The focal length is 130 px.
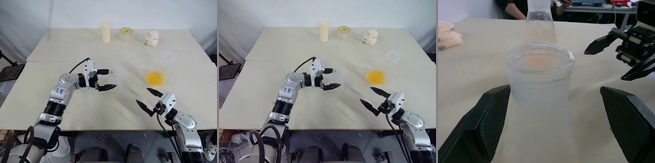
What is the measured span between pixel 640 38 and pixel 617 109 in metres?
0.179

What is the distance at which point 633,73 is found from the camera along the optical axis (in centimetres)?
19.5

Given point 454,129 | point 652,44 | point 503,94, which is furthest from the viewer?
point 652,44

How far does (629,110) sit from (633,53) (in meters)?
0.191

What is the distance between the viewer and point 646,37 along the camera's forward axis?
0.643 ft

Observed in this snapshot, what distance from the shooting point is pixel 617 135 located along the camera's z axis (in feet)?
0.255

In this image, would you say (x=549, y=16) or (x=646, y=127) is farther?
(x=549, y=16)

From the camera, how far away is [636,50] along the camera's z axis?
0.211m

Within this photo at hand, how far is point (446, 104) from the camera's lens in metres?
0.235

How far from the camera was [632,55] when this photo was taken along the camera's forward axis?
8.60 inches

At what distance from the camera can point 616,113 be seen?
0.262 feet

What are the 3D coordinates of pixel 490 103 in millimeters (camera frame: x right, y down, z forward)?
(-27, 10, 66)

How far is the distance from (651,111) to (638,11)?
0.703 feet

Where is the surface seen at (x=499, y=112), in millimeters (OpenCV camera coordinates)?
(-26, 17, 76)

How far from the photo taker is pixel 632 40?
20.9 centimetres

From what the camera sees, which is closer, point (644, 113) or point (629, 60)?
point (644, 113)

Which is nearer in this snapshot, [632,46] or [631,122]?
[631,122]

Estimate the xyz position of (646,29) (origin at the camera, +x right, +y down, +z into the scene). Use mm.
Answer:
(157, -83, 204)

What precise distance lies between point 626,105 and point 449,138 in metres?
0.084

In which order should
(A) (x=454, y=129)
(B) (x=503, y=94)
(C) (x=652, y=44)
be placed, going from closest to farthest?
(A) (x=454, y=129) → (B) (x=503, y=94) → (C) (x=652, y=44)

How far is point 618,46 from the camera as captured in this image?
0.765 ft

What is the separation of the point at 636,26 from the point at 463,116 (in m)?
0.262
